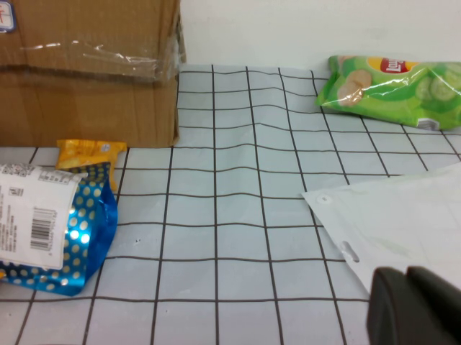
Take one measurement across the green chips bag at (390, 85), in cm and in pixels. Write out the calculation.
Real span ≈ 7.8 cm
Edges: (388, 121), (392, 59)
Apparent span = sqrt((392 - 388)^2 + (121 - 59)^2) = 62 px
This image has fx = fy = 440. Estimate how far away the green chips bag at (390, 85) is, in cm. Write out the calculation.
Distance = focal length * real span / apparent span = 440 * 7.8 / 62 = 55.4 cm
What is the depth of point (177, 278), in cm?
37.2
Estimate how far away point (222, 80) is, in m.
0.617
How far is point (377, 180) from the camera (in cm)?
49.7
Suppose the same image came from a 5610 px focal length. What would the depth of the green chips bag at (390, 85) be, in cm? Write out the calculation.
Distance = focal length * real span / apparent span = 5610 * 7.8 / 62 = 705.8 cm
